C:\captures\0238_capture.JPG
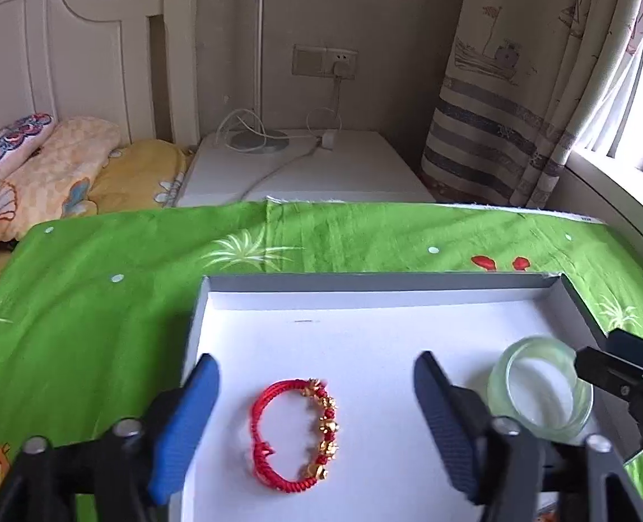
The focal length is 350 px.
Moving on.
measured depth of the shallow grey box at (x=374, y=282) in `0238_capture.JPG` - 9.3 inches.
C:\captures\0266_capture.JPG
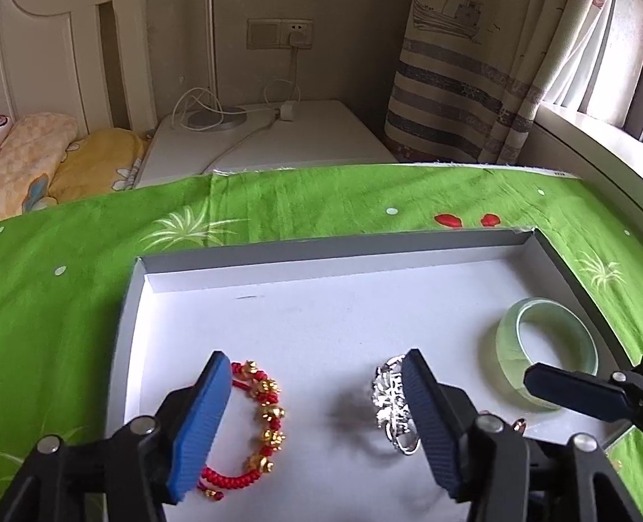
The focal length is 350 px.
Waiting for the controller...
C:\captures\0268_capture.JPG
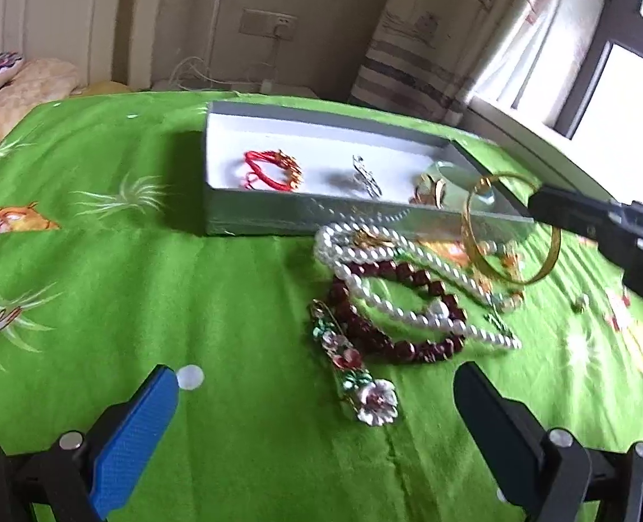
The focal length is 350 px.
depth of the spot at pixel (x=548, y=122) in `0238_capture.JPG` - 19.7 inches.
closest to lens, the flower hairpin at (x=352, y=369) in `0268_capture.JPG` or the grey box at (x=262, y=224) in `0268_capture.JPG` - The flower hairpin.
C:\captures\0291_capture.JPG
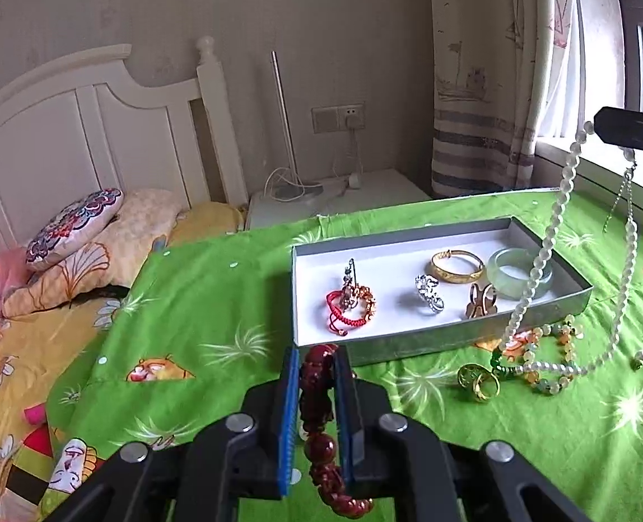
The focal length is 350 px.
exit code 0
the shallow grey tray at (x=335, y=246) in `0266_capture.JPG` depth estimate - 8.5 inches.
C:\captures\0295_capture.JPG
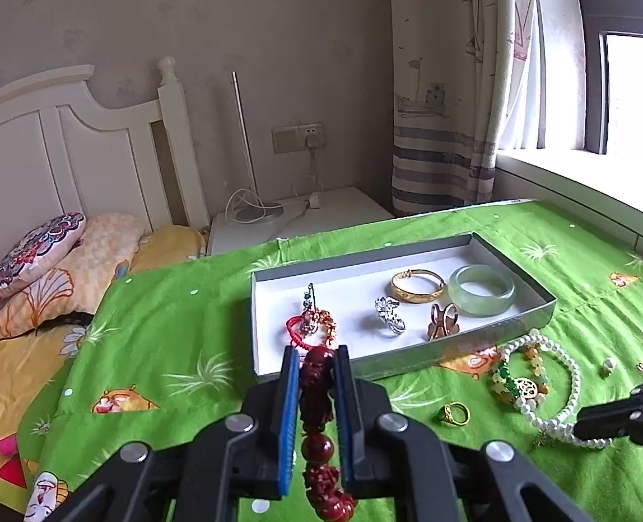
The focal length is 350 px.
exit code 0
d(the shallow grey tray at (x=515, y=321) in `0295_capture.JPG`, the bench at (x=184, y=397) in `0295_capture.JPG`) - 12.2 inches.
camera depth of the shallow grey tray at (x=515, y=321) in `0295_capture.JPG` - 11.1 inches.
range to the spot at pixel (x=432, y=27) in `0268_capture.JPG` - 28.7 inches.
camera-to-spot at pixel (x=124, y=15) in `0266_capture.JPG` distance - 22.8 inches.
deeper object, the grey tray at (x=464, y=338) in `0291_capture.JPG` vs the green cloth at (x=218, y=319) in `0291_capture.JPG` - The green cloth.
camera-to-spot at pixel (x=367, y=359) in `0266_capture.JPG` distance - 7.3 inches.
